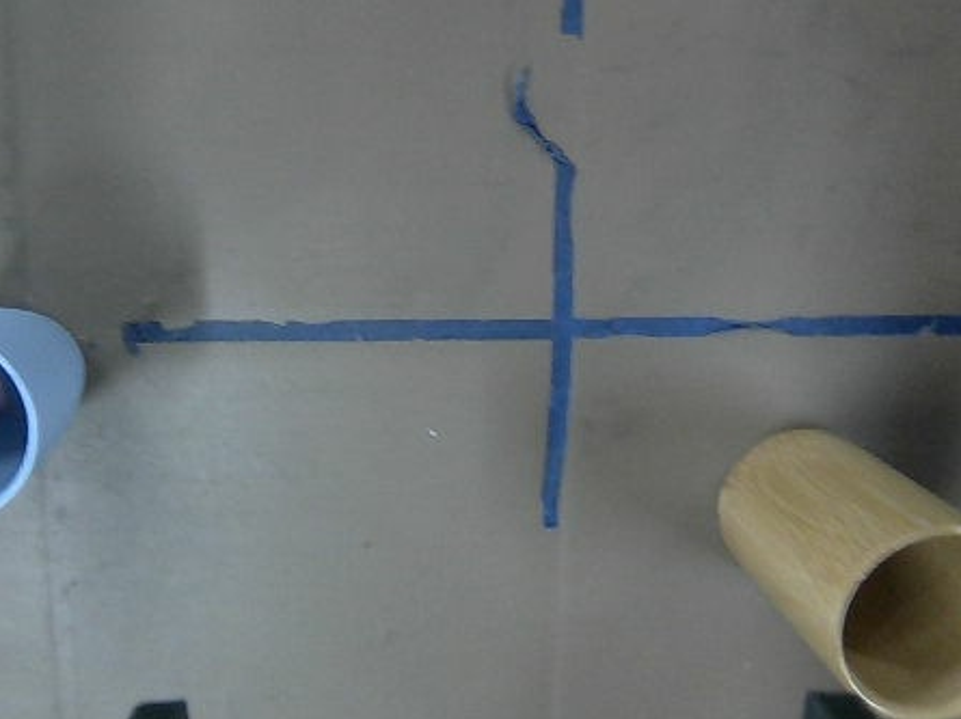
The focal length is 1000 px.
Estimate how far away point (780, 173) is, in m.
0.464
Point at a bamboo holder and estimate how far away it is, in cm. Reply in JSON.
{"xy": [914, 601], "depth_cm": 44.5}
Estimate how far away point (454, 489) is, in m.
0.493
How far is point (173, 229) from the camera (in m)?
0.461
